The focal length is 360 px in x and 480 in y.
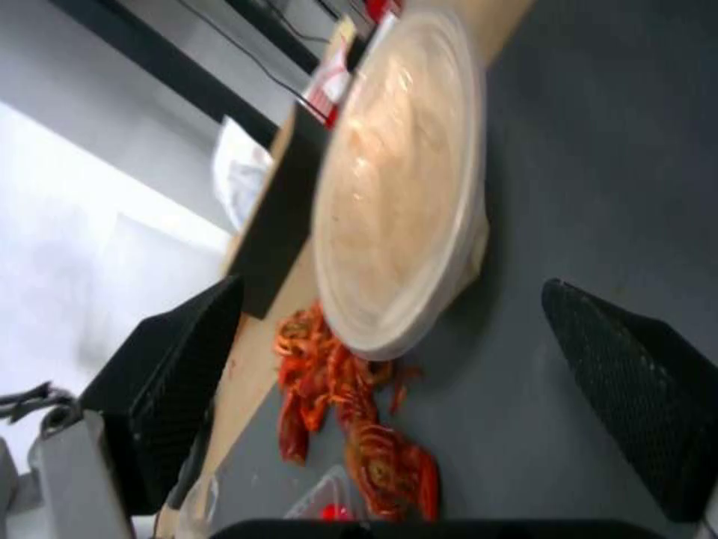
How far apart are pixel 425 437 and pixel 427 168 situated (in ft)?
0.424

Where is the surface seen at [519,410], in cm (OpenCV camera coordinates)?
(7.7, 5.1, 17.4)

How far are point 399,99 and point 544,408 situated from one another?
184mm

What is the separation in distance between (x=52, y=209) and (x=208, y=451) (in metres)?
0.373

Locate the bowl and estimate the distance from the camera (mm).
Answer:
(396,188), 266 mm

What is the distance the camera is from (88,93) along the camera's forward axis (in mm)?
574

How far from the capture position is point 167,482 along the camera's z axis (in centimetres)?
7.9

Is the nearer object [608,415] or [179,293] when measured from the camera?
[608,415]

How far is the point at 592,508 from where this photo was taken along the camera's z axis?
13.9 cm

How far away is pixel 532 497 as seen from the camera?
0.158 m

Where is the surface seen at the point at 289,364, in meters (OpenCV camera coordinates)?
(-0.067, 0.067, 0.340)

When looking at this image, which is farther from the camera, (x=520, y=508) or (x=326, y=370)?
(x=326, y=370)

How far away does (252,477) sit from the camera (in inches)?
16.56

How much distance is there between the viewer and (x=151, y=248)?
0.557m

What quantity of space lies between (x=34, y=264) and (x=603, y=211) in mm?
785

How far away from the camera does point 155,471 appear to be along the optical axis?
0.247 ft

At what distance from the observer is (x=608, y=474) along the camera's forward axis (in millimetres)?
138
